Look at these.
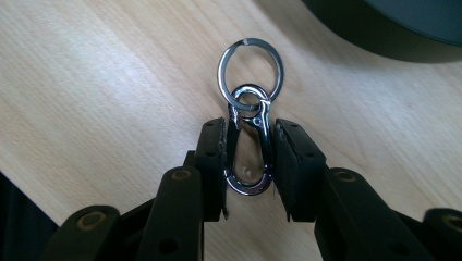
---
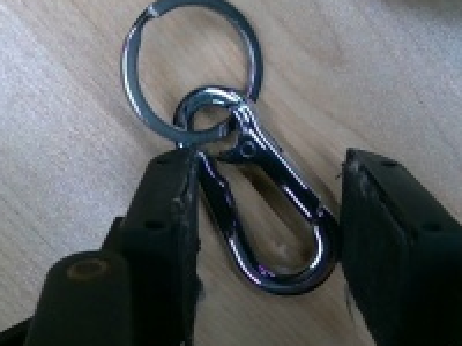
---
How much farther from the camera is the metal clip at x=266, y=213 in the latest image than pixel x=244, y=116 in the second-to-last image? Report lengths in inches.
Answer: 0.8 inches
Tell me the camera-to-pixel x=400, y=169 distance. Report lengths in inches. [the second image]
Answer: 3.3 inches
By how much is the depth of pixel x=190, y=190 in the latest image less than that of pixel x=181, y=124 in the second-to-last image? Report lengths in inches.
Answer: 1.1 inches
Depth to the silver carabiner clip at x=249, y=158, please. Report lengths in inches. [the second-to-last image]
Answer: 3.8 inches
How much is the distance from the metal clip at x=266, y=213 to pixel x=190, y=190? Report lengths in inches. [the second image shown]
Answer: 1.3 inches
